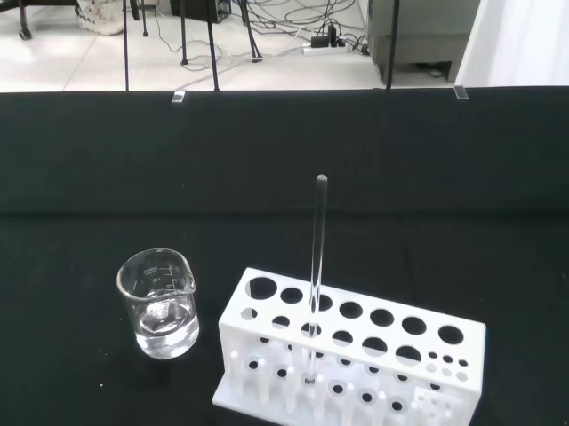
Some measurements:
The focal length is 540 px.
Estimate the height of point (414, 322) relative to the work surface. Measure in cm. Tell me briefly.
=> Its height is 8.0 cm.
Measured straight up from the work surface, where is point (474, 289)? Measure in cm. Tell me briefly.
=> Its height is 0.0 cm.
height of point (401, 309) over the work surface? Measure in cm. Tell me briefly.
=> Its height is 8.6 cm.
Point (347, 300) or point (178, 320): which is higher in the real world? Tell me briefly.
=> It's point (347, 300).
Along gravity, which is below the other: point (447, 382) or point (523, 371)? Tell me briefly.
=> Point (523, 371) is lower.
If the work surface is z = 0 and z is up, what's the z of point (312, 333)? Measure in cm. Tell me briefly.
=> It's 8.3 cm up.
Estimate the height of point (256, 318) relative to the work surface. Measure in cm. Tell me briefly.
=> It's 8.5 cm up.
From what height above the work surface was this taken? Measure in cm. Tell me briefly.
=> It's 48.3 cm up.
